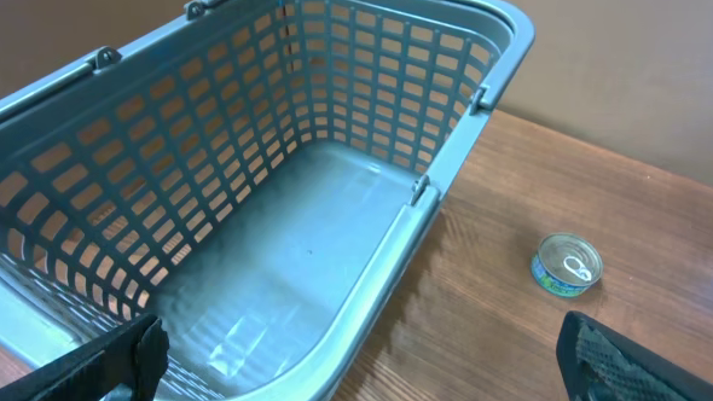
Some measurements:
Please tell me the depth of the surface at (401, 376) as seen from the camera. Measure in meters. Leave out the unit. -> 0.42
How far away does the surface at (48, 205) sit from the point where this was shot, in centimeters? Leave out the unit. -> 31
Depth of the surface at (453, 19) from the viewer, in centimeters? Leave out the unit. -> 40
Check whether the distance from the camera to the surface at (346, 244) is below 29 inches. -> Yes
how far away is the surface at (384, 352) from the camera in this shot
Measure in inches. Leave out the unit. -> 17
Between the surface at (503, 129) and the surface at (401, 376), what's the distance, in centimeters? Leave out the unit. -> 46
